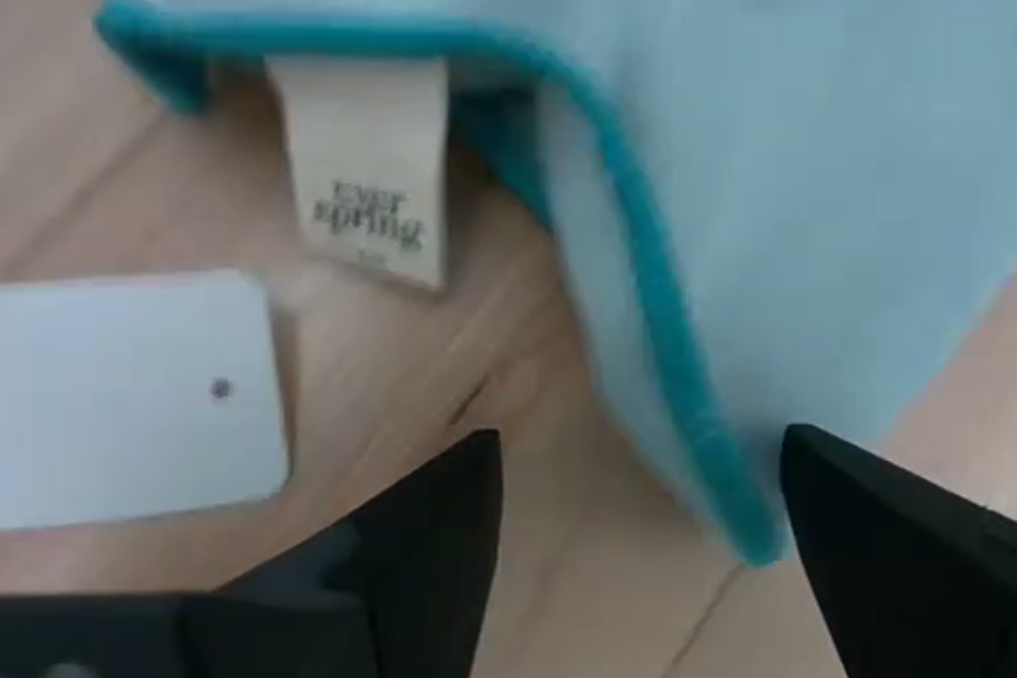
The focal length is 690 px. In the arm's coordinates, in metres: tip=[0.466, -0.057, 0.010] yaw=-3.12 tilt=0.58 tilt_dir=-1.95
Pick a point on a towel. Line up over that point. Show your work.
Towel: at (804, 128)
Where the gripper would land: (639, 457)
Gap right in the picture ≈ 0.033 m
Gap up in the picture ≈ 0.060 m
Picture right, in the arm's axes = (cos(yaw), sin(yaw)) = (cos(-3.12), sin(-3.12)) = (-1.000, -0.022)
Picture up, in the arm's axes = (-sin(yaw), cos(yaw)) = (0.022, -1.000)
Move = gap right * picture right + gap up * picture up = 0.033 * (-1.000, -0.022) + 0.060 * (0.022, -1.000) = (-0.032, -0.061) m
Goal = tip + move = (0.466, -0.057) + (-0.032, -0.061) = (0.434, -0.118) m
Length of the move = sqrt((-0.032)^2 + (-0.061)^2) = 0.069 m
Lined up to begin with (within 0.02 m)? 0.069 >= 0.02, so no
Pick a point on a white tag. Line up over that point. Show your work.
White tag: at (363, 105)
Where the gripper would land: (639, 457)
Gap right in the picture ≈ -0.044 m
Gap up in the picture ≈ 0.049 m
Picture right, in the arm's axes = (cos(yaw), sin(yaw)) = (cos(-3.12), sin(-3.12)) = (-1.000, -0.022)
Picture up, in the arm's axes = (-sin(yaw), cos(yaw)) = (0.022, -1.000)
Move = gap right * picture right + gap up * picture up = -0.044 * (-1.000, -0.022) + 0.049 * (0.022, -1.000) = (0.045, -0.048) m
Goal = tip + move = (0.466, -0.057) + (0.045, -0.048) = (0.511, -0.105) m
Length of the move = sqrt(0.045^2 + (-0.048)^2) = 0.066 m
Lined up to begin with (within 0.02 m)? 0.066 >= 0.02, so no
